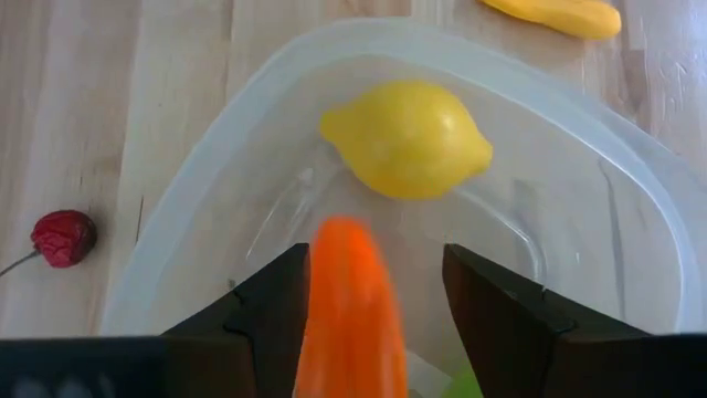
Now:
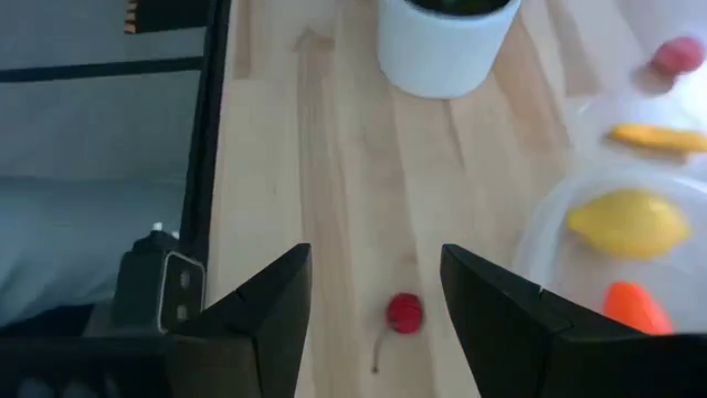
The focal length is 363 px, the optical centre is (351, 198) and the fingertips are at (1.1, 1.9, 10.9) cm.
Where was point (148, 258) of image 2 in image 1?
out of view
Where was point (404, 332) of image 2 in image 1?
[54, 264]
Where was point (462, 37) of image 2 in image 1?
out of view
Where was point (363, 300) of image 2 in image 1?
[32, 212]
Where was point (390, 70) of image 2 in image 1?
out of view
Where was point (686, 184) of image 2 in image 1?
[521, 80]
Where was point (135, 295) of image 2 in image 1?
out of view
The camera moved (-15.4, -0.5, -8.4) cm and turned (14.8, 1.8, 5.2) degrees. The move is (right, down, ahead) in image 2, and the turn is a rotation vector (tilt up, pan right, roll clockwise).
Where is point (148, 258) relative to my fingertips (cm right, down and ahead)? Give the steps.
In image 1: out of view, so can't triangulate
Estimated depth ≈ 19.2 cm
Right of the camera ≈ -10.9 cm
Down from the camera ≈ 3.2 cm
Offset = (right, down, depth) − fingertips = (-10.9, 3.2, 19.2) − (1.1, 1.9, 10.9) = (-12.0, 1.3, 8.3) cm
Between the fingers? no
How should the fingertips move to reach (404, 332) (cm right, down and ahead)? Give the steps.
In image 1: (54, 264)
Lens distortion: small
With the camera's turn undone = (54, 264) rotated by (-14.8, -1.8, -5.2) degrees = (16, 404)
Disparity in x = 16 − 404 = -388 px
Pixels from centre = 16 − 351 = -335 px
Depth = (focal length × move right − pixels from centre × move ahead) ÷ disparity = (363 × (-15.4) − (-335) × (-8.4)) ÷ (-388) = (-5590.2 − 2814) ÷ (-388) = -8404.2 ÷ (-388) = 21.7 cm
Right of the camera = (x − centre x) × depth ÷ focal length = (404 − 351) × 21.7 ÷ 363 = 3.2 cm
Down from the camera = (y − centre y) × depth ÷ focal length = (332 − 198) × 21.7 ÷ 363 = 8.0 cm
Offset = (right, down, depth) − fingertips = (3.2, 8.0, 21.7) − (1.1, 1.9, 10.9) = (2.1, 6.1, 10.8) cm
Between the fingers? no
